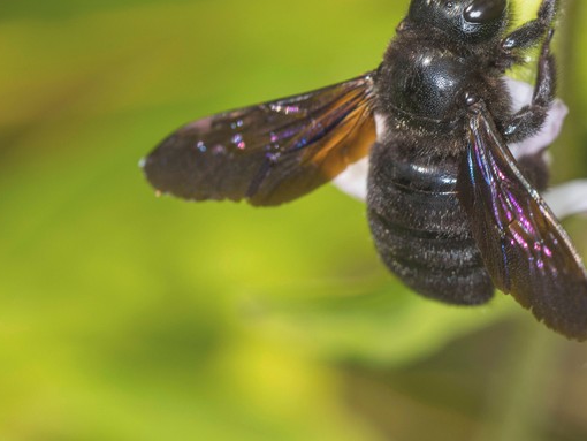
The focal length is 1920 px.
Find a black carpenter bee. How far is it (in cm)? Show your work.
Location: (419, 150)
Edge pixels: (184, 126), (543, 174)
Span in pixels = sqrt((543 - 184)^2 + (174 - 126)^2) = 362 px
True span ≈ 2.2 cm
Depth = focal length * true span / span in pixels = 1920 * 2.2 / 362 = 11.7 cm
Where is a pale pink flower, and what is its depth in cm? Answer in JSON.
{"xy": [531, 146], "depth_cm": 12.3}
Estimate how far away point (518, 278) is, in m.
0.110
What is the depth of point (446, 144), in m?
0.119
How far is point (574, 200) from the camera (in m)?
0.127
